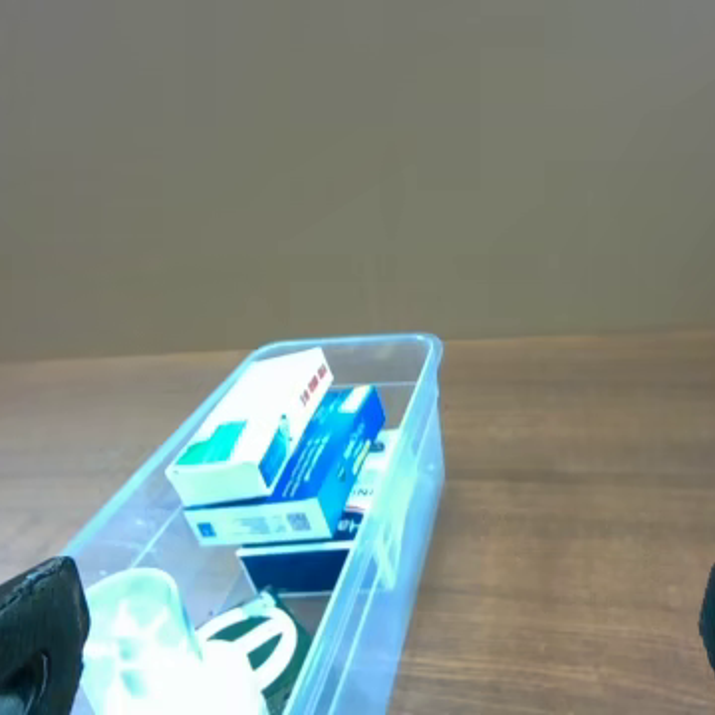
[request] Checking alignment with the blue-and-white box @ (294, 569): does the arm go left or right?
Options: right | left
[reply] left
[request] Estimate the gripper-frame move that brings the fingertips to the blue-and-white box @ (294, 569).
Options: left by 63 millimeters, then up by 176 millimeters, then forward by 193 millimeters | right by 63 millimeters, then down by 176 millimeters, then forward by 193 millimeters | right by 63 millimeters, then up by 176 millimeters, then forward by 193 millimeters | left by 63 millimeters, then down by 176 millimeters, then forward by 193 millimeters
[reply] left by 63 millimeters, then down by 176 millimeters, then forward by 193 millimeters
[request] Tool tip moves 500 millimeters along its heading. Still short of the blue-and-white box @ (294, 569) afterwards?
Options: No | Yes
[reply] No
